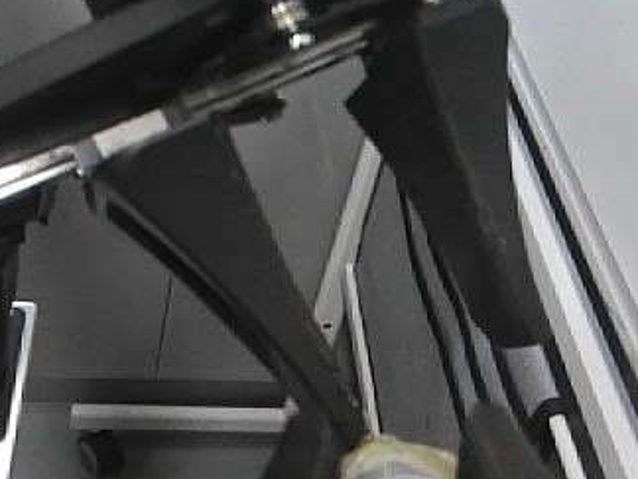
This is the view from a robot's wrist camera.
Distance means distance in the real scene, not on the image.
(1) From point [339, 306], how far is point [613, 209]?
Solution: 66.2 centimetres
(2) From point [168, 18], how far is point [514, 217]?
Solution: 7.7 centimetres
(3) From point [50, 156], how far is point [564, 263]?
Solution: 43.0 centimetres
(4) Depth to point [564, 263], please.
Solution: 55.7 centimetres
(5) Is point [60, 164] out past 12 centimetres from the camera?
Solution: yes
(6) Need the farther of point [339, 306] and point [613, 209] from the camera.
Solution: point [339, 306]
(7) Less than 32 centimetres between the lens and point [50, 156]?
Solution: yes
